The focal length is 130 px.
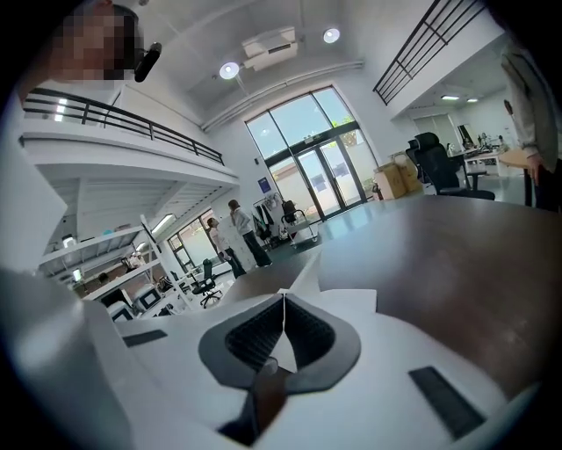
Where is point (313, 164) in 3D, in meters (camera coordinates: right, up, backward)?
(0.911, 2.053, -4.022)

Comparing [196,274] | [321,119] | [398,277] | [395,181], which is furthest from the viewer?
[196,274]

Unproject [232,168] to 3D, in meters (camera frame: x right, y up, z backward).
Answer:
(-1.728, 1.954, -3.960)

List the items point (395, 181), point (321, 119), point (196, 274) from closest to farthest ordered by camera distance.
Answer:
1. point (395, 181)
2. point (321, 119)
3. point (196, 274)

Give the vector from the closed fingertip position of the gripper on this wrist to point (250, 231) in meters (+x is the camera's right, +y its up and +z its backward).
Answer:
(-0.721, -0.026, -2.650)

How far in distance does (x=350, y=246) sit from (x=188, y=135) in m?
4.492

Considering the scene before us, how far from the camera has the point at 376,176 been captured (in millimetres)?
3213

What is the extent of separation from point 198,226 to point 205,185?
2.155 metres

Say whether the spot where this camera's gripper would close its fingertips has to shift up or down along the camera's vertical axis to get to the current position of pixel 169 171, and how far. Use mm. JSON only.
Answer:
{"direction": "up", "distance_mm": 941}

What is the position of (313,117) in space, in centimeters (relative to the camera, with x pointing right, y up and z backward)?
(94.4, 373.1, -366.0)

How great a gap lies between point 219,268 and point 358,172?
6.054 meters

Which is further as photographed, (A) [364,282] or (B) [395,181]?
(B) [395,181]

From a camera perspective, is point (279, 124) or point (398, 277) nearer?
point (398, 277)

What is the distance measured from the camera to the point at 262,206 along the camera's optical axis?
3.805m

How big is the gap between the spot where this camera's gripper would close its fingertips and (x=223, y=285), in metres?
4.161

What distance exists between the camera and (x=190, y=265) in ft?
16.467

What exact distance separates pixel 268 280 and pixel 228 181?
357.0 cm

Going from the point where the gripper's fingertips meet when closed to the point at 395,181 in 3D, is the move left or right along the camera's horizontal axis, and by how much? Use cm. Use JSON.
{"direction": "right", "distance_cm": 305.1}

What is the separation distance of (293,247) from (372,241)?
2.783 meters

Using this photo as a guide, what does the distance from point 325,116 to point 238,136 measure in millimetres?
3004

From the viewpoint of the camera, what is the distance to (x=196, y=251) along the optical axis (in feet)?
16.168

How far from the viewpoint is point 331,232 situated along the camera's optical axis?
301.4cm

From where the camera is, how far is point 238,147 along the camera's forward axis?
3.834 m

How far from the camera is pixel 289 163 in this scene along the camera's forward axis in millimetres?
4071

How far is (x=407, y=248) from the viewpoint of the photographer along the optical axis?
0.332 meters

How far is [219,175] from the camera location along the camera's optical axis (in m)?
3.089

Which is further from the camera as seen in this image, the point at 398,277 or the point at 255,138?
the point at 255,138
